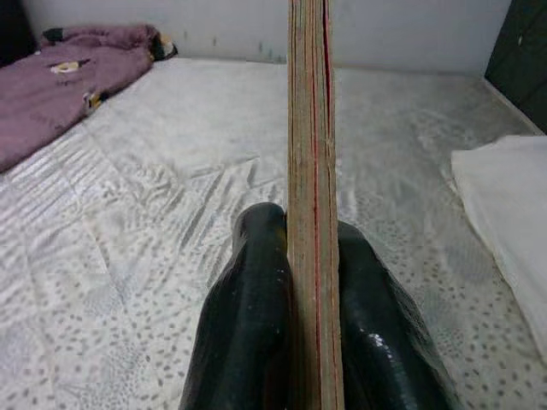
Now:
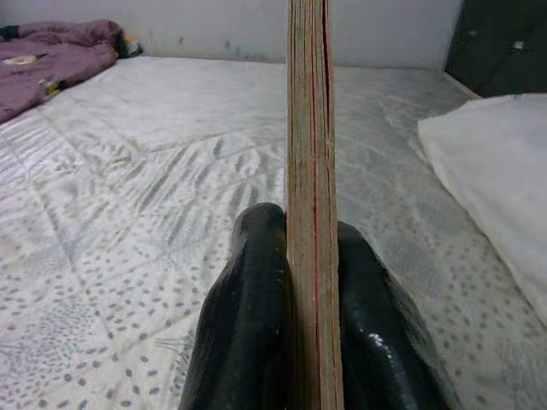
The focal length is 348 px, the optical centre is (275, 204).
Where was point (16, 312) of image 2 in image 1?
[80, 353]
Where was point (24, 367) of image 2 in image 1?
[91, 409]
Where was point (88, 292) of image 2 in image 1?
[139, 336]
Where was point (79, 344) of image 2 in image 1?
[134, 390]
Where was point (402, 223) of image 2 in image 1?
[429, 271]
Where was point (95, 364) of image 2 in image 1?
[148, 409]
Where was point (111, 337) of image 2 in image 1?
[161, 384]
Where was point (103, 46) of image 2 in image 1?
[141, 49]
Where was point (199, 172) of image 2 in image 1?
[234, 205]
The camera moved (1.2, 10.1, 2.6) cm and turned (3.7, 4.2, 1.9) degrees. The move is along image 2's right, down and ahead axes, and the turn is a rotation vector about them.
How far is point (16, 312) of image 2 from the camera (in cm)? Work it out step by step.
Same point in image 1: (80, 353)
Lens distortion: small
With the camera's turn undone = (80, 353) rotated by (-3.7, -4.2, -1.9) degrees = (44, 396)
Disparity in y = 396 - 312 = 84 px
Pixels from centre = 396 - 204 = 192 px
Depth = (focal length * move down - pixels from centre * move ahead) / disparity = (348 * 10.1 - 192 * 2.6) / 84 = (3514.8 - 499.2) / 84 = 3015.6 / 84 = 35.9 cm
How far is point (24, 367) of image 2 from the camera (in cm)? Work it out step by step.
Same point in image 1: (91, 409)
Lens distortion: small
With the camera's turn undone = (91, 409) rotated by (-3.7, -4.2, -1.9) degrees = (56, 458)
Disparity in y = 458 - 367 = 91 px
Pixels from centre = 458 - 204 = 254 px
Depth = (focal length * move down - pixels from centre * move ahead) / disparity = (348 * 10.1 - 254 * 2.6) / 91 = (3514.8 - 660.4) / 91 = 2854.4 / 91 = 31.4 cm
